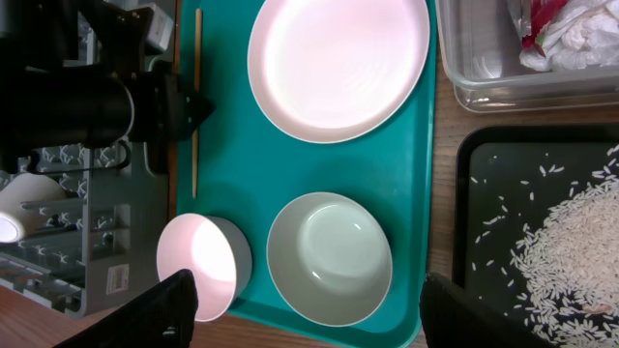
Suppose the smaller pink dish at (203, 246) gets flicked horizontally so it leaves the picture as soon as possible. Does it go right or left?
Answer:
left
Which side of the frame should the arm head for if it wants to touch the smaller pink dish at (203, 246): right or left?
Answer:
left
